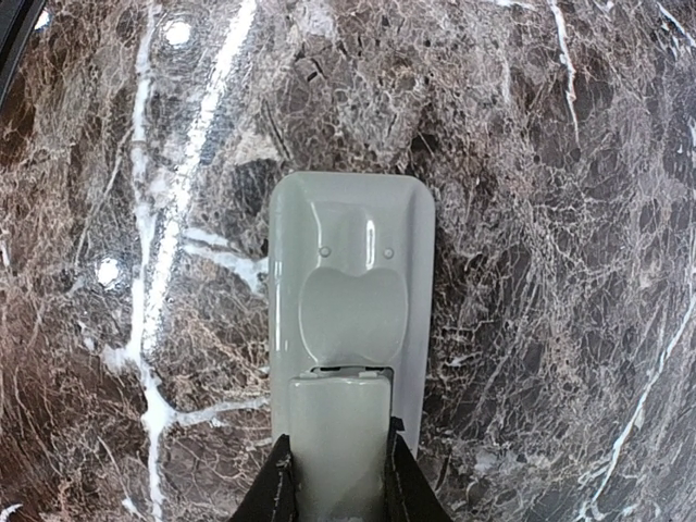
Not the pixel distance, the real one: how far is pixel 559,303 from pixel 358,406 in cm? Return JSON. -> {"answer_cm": 9.6}
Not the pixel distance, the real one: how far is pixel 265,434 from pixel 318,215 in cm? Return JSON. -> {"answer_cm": 8.3}
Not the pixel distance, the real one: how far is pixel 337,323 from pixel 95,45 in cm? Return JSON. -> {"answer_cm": 14.2}
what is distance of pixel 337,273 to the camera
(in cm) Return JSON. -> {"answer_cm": 10.0}
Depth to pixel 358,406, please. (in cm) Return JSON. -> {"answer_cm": 8.3}
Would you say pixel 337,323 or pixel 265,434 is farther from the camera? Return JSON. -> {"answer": "pixel 265,434"}
